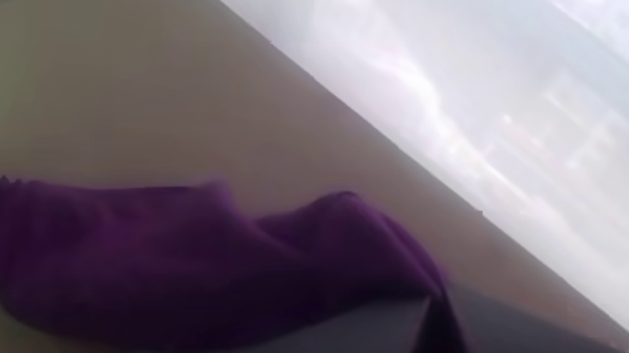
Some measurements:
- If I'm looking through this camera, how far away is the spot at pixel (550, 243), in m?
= 0.767
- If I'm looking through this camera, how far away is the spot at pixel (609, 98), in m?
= 0.575
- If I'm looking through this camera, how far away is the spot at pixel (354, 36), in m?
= 0.893
